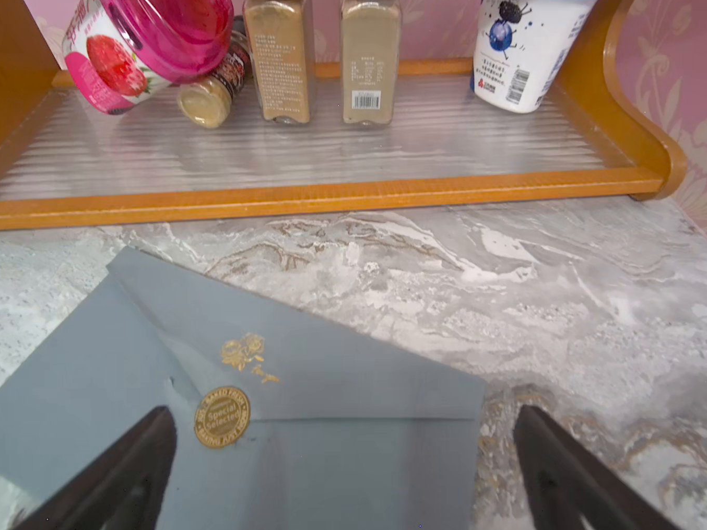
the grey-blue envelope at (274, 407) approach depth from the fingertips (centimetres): 5
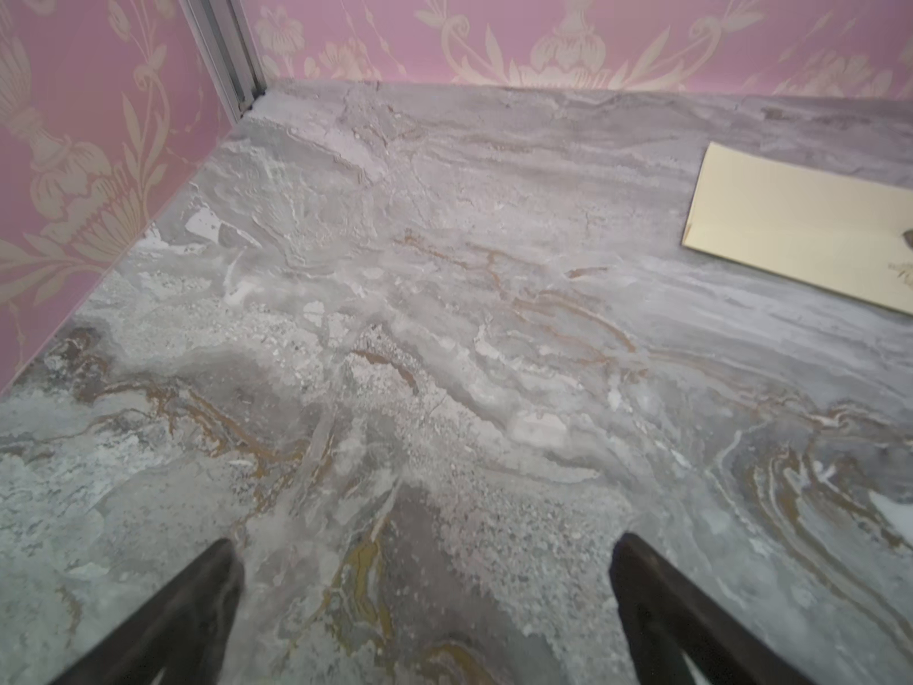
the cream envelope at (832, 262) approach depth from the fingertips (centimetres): 13
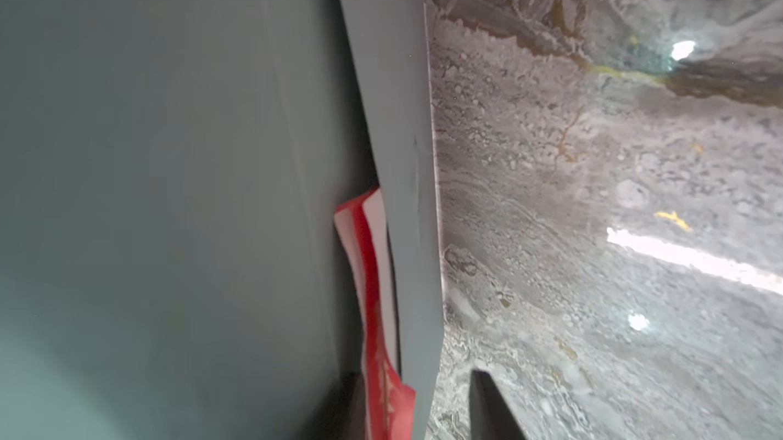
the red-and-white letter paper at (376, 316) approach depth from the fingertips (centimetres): 1
